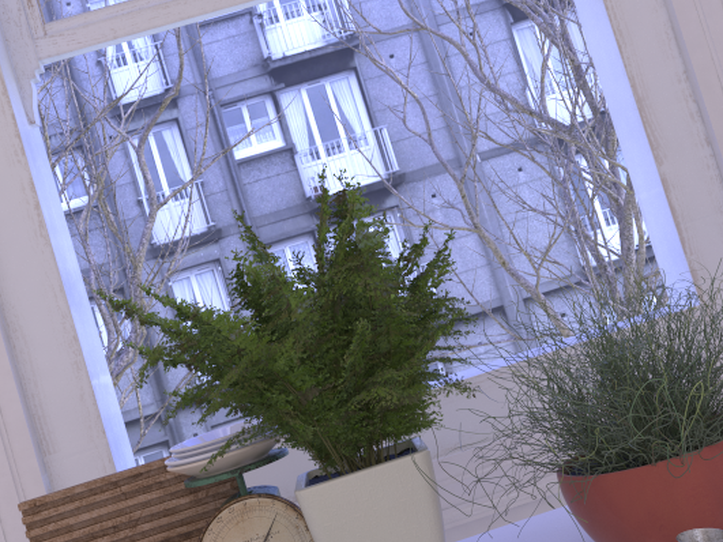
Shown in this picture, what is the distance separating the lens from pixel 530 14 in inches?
147

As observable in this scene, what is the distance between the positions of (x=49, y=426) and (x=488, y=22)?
3820 millimetres

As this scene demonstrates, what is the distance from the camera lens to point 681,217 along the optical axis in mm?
2062

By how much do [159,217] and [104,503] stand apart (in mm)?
3740

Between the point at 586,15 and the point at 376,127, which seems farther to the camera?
the point at 376,127

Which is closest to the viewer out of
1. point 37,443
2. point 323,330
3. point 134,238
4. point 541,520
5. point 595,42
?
point 323,330

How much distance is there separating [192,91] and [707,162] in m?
3.61

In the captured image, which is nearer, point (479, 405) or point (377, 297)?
point (377, 297)

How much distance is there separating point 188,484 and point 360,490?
0.27 metres

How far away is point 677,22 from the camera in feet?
6.71

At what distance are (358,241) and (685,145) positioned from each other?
0.90m

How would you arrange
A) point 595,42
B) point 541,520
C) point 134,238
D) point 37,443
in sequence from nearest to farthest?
point 541,520, point 37,443, point 595,42, point 134,238

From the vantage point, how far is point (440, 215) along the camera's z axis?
17.6 feet

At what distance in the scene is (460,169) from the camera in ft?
17.7

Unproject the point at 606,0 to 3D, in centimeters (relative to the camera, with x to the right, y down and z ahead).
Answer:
(43, -47, 207)

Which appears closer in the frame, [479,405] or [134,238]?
[479,405]

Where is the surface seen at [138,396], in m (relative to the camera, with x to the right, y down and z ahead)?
(-0.72, 0.40, 3.96)

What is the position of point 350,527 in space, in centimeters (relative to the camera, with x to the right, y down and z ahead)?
(-1, 29, 141)

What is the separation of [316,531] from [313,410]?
0.45 ft

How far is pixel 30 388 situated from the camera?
6.64 feet

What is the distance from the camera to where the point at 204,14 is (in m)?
2.15

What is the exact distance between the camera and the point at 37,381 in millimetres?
2023

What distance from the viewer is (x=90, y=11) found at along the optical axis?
2158 millimetres
